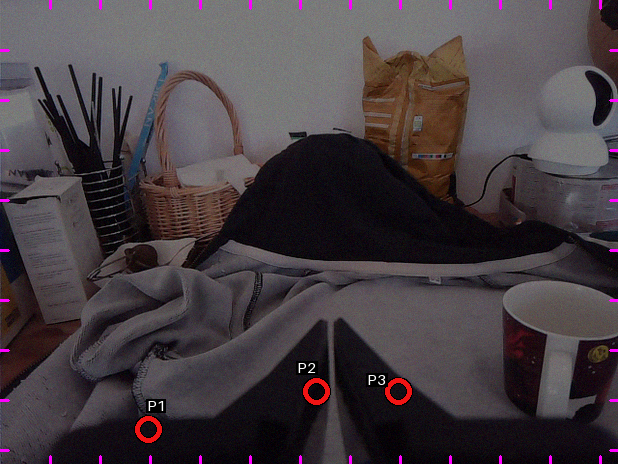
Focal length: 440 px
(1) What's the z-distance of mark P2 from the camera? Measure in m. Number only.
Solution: 0.105
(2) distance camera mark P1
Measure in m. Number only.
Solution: 0.058
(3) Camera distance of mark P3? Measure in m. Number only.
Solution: 0.088
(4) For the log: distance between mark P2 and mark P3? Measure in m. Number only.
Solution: 0.024
